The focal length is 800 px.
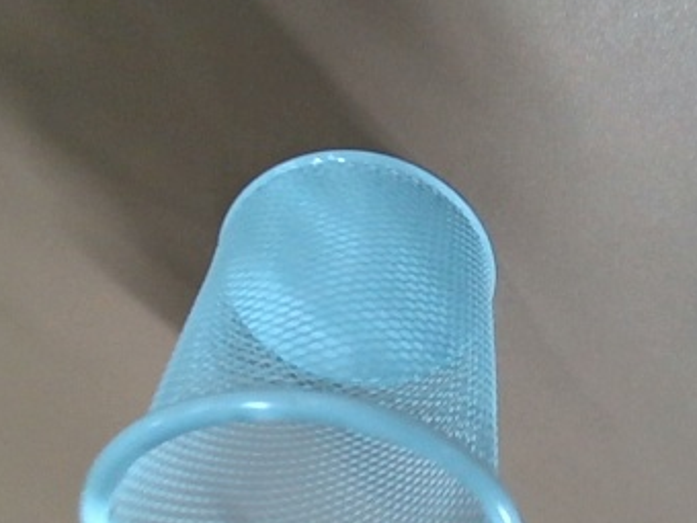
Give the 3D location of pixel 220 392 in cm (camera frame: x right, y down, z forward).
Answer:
(-2.1, 2.2, 13.4)

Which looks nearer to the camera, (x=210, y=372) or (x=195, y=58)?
(x=210, y=372)

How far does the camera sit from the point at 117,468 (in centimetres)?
14.7

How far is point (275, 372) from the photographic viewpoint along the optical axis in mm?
158

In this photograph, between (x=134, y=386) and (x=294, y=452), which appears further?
(x=134, y=386)

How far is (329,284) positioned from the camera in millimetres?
179

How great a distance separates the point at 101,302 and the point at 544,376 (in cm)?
13.7

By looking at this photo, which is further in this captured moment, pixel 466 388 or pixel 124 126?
pixel 124 126

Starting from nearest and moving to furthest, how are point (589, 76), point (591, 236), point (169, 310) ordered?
point (589, 76), point (591, 236), point (169, 310)

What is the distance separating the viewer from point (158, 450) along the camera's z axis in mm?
178

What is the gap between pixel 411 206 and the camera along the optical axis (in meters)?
0.196

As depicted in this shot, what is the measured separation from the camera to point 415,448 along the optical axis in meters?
0.133

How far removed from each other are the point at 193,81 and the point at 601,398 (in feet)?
0.501

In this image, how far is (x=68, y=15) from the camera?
200mm

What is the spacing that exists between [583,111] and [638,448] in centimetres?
12.5

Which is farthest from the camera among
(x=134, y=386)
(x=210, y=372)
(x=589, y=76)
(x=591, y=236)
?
(x=134, y=386)

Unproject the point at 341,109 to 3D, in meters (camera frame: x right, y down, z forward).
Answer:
(-0.001, -0.037, 0.202)

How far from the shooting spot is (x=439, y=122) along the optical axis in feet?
0.658

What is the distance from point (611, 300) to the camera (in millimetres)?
223

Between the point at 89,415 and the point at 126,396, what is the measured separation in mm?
18

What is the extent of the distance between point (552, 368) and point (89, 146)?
146mm

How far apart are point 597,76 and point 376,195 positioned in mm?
60

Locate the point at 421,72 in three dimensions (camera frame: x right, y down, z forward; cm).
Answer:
(1.8, -4.5, 19.4)
